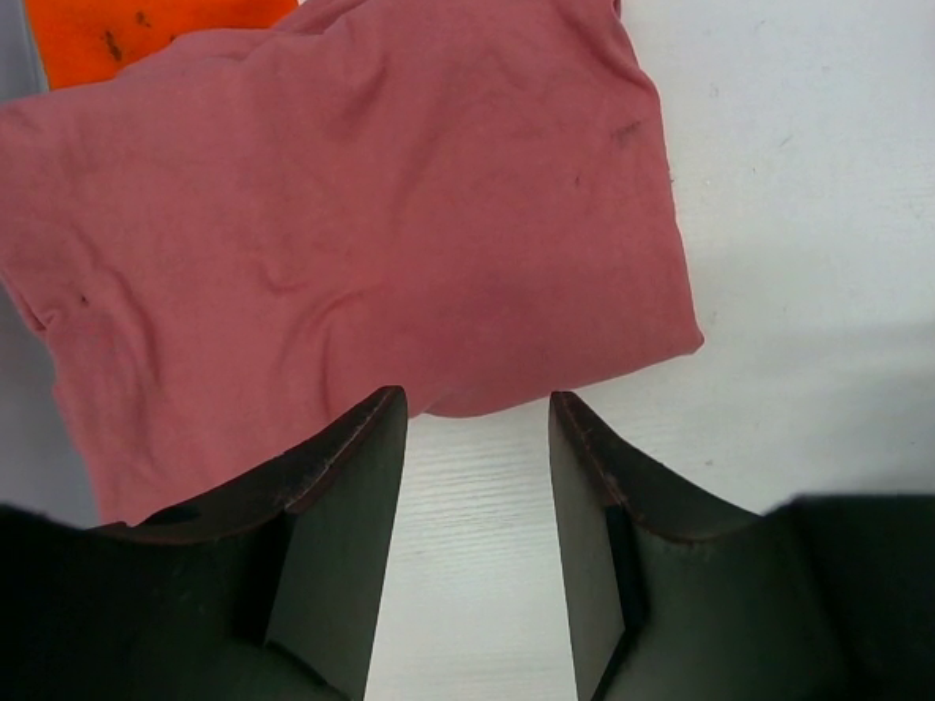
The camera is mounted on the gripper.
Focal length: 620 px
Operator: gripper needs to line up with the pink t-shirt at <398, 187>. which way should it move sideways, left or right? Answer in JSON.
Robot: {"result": "left"}
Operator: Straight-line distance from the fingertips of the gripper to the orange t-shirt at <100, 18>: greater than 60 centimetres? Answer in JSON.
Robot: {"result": false}
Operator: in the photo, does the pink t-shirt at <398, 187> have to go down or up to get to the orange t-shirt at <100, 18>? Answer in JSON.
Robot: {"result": "up"}
